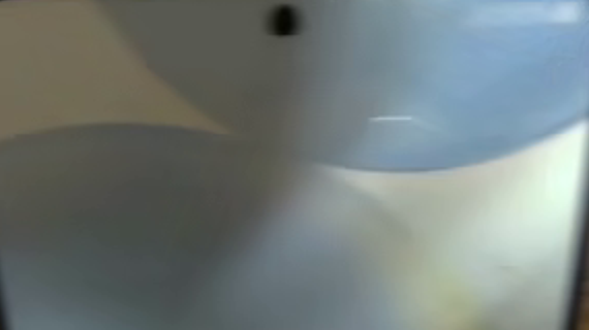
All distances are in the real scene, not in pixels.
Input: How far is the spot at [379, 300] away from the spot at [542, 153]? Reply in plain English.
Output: The 3D distance between the spot at [379, 300] and the spot at [542, 153] comes to 29 millimetres.
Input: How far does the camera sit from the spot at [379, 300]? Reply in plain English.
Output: The estimated depth of the spot at [379, 300] from the camera is 94 millimetres.
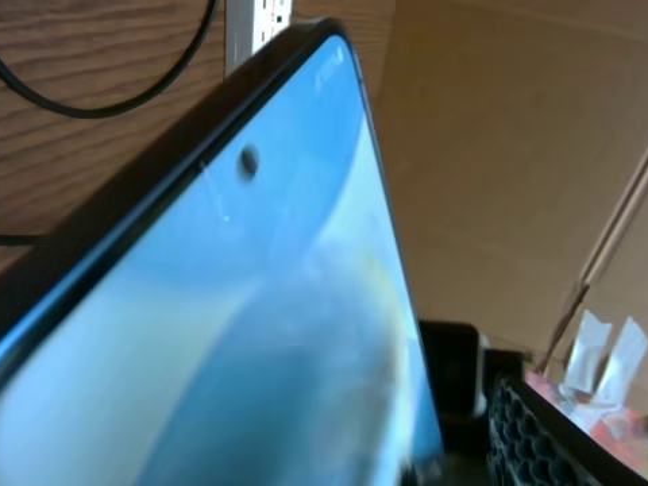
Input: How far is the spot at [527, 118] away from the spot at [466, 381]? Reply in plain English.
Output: The 3D distance between the spot at [527, 118] and the spot at [466, 381] comes to 585 millimetres.
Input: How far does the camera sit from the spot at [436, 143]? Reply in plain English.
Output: The estimated depth of the spot at [436, 143] from the camera is 734 millimetres.
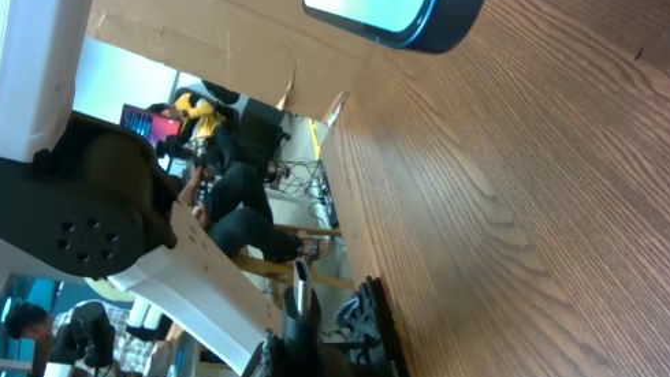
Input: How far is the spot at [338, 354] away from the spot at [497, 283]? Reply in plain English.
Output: The 3D distance between the spot at [338, 354] and the spot at [497, 283] comes to 366 millimetres.
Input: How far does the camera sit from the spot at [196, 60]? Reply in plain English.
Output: The estimated depth of the spot at [196, 60] from the camera is 781 millimetres.
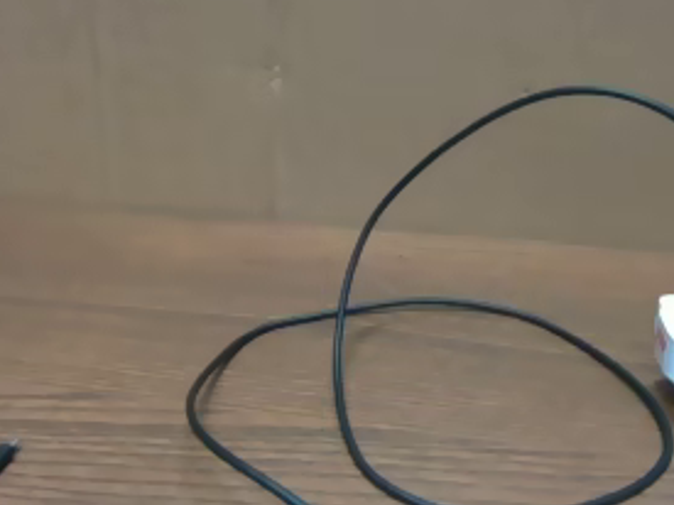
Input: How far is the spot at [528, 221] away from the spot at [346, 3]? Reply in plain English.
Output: The 3D distance between the spot at [528, 221] and the spot at [346, 3] comes to 218 millimetres.
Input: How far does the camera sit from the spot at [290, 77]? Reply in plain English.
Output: The estimated depth of the spot at [290, 77] from the camera is 618 millimetres.
